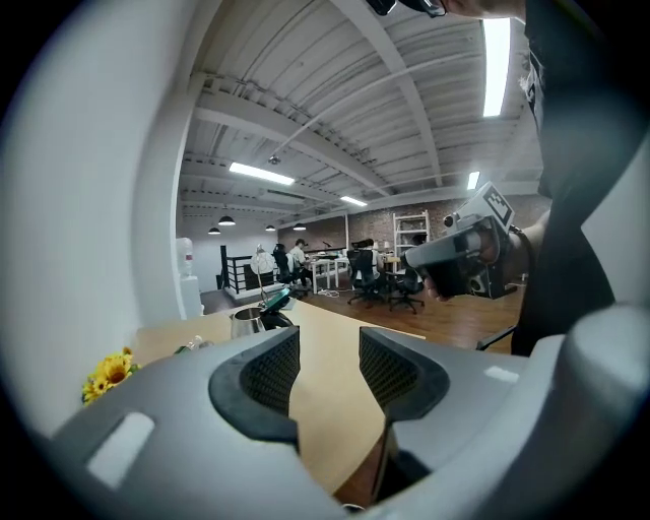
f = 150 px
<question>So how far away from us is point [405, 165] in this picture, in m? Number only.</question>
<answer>3.112</answer>
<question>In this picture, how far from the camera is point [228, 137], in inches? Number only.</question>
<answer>73.1</answer>
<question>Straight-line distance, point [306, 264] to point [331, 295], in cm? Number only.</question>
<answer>92.4</answer>
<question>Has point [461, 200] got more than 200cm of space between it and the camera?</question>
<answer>Yes</answer>
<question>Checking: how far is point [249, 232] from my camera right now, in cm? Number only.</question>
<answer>585.2</answer>
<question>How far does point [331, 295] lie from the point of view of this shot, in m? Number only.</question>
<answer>3.434</answer>
